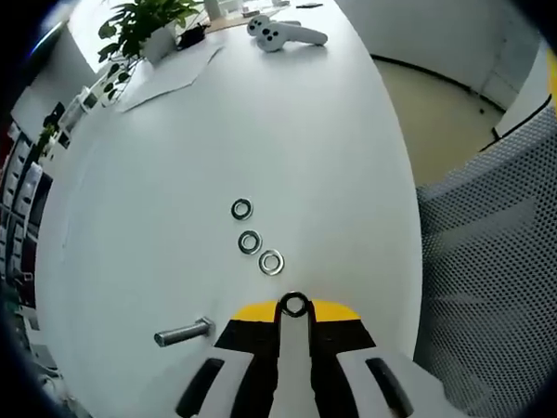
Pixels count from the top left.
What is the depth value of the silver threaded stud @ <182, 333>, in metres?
0.100 metres
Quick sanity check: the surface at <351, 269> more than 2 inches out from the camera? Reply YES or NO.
YES
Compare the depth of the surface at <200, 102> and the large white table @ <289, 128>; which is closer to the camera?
the large white table @ <289, 128>
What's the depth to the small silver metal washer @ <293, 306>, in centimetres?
13.2 centimetres
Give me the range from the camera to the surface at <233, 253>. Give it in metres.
0.157 metres
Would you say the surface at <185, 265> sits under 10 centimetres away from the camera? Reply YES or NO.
NO
